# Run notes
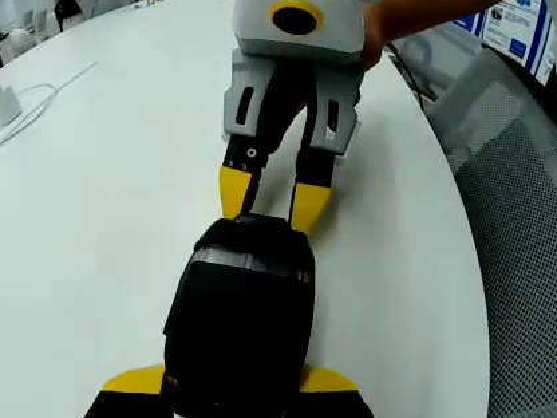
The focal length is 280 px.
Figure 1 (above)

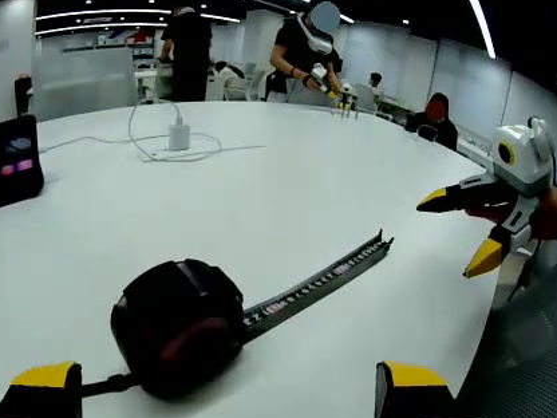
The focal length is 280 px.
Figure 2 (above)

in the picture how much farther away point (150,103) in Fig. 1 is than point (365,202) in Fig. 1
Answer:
7 centimeters
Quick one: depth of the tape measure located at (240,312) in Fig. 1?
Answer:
7 centimeters
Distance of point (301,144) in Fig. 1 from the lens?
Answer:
18 centimeters
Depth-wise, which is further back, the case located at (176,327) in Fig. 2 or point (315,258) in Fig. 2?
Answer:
Point (315,258) in Fig. 2
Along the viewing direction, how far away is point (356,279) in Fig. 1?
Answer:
18 centimeters
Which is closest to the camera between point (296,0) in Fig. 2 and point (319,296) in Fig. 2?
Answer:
Point (319,296) in Fig. 2
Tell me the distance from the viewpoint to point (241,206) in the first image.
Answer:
18 centimeters
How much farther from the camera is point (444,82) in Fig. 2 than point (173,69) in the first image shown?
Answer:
451 centimeters
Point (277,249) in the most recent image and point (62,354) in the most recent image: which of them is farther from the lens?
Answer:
Point (277,249) in the most recent image
